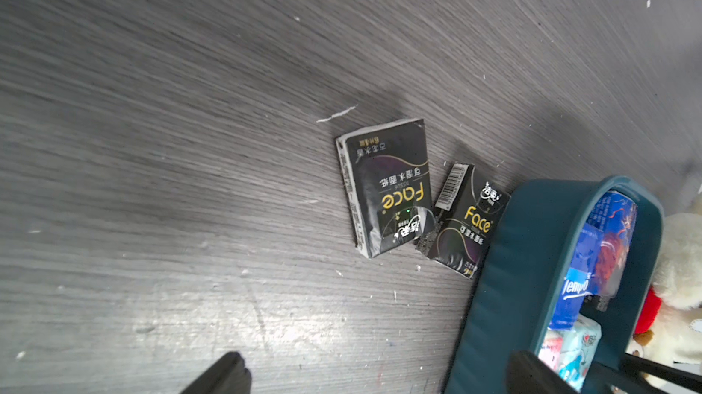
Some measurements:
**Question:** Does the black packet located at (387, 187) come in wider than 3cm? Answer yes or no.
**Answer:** yes

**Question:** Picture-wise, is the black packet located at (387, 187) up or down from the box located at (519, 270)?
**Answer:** up

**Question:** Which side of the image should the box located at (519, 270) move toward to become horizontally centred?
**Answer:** left

